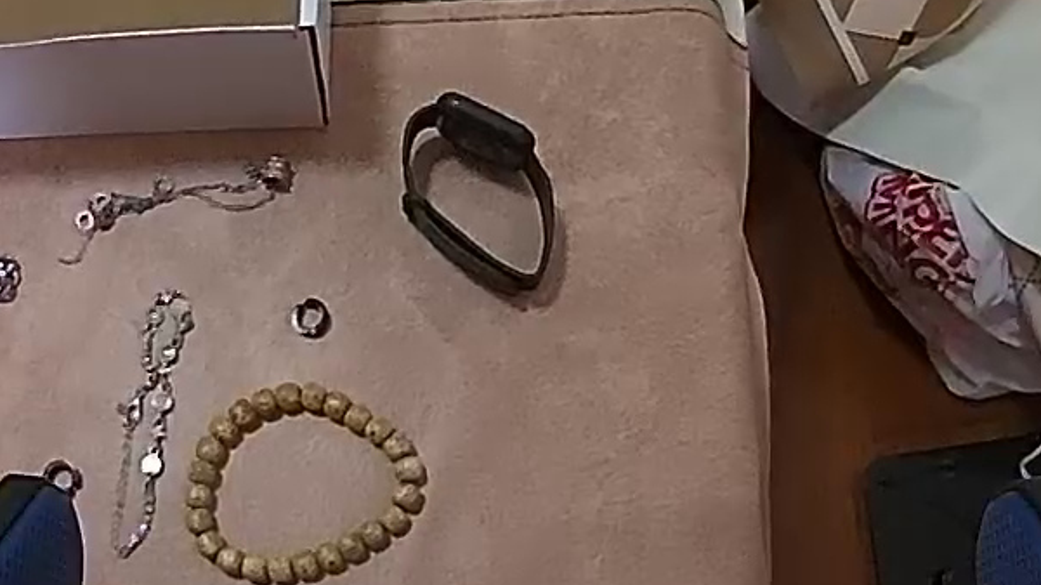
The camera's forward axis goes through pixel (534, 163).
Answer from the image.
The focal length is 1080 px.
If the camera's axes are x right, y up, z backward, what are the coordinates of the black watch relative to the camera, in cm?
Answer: -1.7, 1.5, -39.1
